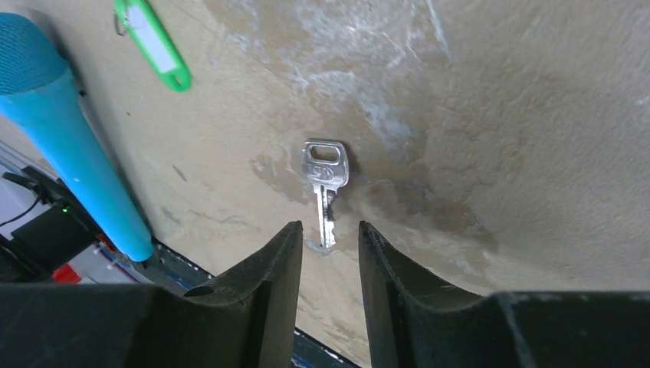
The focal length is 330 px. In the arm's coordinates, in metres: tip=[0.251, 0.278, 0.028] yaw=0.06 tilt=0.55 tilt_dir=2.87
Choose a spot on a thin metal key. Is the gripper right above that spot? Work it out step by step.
Thin metal key: pixel (326, 170)
Going straight down, the gripper lands at: (352, 214)
Error right in the image ≈ -0.010 m
Error up in the image ≈ 0.027 m
Image right, in the arm's axes = (cos(yaw), sin(yaw)) = (cos(0.06), sin(0.06)) = (0.998, 0.060)
Image up, in the arm's axes = (-sin(yaw), cos(yaw)) = (-0.060, 0.998)
Move = error right * image right + error up * image up = -0.010 * (0.998, 0.060) + 0.027 * (-0.060, 0.998) = (-0.012, 0.026) m
Goal = tip + move = (0.251, 0.278) + (-0.012, 0.026) = (0.239, 0.304) m
Length of the move = sqrt((-0.012)^2 + 0.026^2) = 0.029 m
Lined up (within 0.02 m)? 0.029 >= 0.02, so no
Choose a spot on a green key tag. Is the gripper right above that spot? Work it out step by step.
Green key tag: pixel (139, 30)
Going straight down, the gripper lands at: (352, 214)
Error right in the image ≈ -0.110 m
Error up in the image ≈ 0.077 m
Image right, in the arm's axes = (cos(yaw), sin(yaw)) = (cos(0.06), sin(0.06)) = (0.998, 0.060)
Image up, in the arm's axes = (-sin(yaw), cos(yaw)) = (-0.060, 0.998)
Move = error right * image right + error up * image up = -0.110 * (0.998, 0.060) + 0.077 * (-0.060, 0.998) = (-0.114, 0.070) m
Goal = tip + move = (0.251, 0.278) + (-0.114, 0.070) = (0.137, 0.348) m
Length of the move = sqrt((-0.114)^2 + 0.070^2) = 0.134 m
Lined up (within 0.02 m)? 0.134 >= 0.02, so no
